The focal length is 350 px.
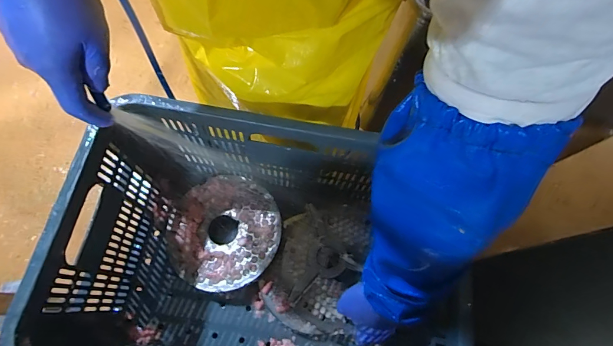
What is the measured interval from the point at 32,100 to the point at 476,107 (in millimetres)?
1544

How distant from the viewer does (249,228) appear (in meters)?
0.632

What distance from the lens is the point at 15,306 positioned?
38.5 centimetres

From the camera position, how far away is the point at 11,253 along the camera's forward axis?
1.088m

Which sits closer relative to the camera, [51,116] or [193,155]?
[193,155]

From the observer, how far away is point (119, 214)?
1.823 ft

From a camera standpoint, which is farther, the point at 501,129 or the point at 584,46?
the point at 501,129

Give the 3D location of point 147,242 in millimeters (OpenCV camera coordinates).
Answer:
(-303, 132, 660)

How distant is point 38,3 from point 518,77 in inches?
13.03

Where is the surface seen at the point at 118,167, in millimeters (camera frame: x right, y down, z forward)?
(-286, -9, 525)

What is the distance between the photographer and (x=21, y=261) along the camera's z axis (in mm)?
1075

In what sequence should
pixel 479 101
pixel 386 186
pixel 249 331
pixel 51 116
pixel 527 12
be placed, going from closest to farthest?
pixel 527 12 < pixel 479 101 < pixel 386 186 < pixel 249 331 < pixel 51 116

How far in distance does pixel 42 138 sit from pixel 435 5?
56.79 inches

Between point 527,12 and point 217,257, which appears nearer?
point 527,12

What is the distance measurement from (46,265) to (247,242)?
0.965 ft

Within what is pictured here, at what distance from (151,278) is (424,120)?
59.1cm

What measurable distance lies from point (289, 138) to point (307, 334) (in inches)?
13.60

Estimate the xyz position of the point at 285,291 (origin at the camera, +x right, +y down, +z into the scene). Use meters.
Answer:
(-0.037, 0.209, 0.611)

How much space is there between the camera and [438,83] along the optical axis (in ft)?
0.740

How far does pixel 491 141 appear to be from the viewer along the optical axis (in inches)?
8.53

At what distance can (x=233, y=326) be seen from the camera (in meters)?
0.618

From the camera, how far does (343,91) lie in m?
0.548

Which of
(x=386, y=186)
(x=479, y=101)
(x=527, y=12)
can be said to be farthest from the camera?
(x=386, y=186)
